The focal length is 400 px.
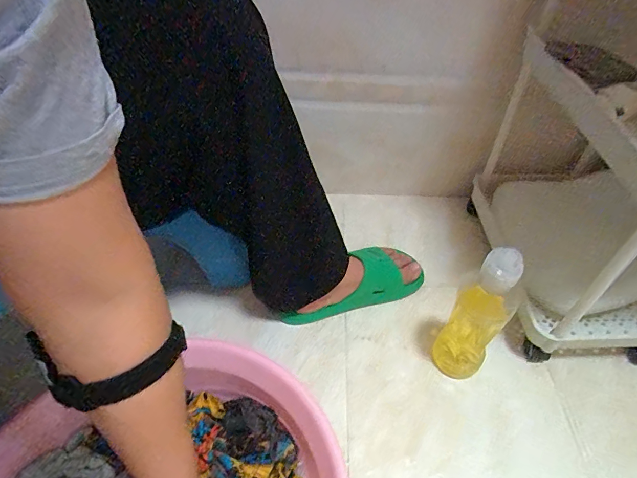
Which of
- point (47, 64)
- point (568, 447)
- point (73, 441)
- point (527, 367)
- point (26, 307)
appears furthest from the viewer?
point (527, 367)

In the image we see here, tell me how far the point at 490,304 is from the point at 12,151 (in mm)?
458

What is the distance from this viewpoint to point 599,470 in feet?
1.54

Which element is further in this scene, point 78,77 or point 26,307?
point 26,307

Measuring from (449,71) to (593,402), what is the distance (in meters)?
0.51

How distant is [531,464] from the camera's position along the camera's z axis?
47.9cm

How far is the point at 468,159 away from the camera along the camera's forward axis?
71.2 cm

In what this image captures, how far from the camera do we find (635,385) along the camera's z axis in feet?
1.74

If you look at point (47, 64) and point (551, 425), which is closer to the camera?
point (47, 64)

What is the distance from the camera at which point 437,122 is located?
0.67 m

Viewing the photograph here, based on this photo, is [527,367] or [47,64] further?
[527,367]

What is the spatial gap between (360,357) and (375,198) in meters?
0.35

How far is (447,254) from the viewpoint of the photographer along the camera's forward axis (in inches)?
30.13

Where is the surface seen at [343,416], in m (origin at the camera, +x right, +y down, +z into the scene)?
(0.034, 0.237, 0.531)

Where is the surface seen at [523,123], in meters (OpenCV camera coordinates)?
(0.306, -0.172, 0.573)

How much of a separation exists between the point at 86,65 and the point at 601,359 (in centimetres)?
70.0

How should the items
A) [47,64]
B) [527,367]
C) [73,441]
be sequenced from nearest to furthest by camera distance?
1. [47,64]
2. [73,441]
3. [527,367]

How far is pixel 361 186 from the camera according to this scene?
83.7cm

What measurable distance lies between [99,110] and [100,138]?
1.5 cm

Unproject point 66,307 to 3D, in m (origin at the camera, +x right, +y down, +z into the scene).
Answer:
(-0.162, 0.044, 0.268)

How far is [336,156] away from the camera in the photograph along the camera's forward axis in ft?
2.68

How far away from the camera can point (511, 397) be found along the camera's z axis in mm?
529

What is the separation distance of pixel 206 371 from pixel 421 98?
52.6 centimetres
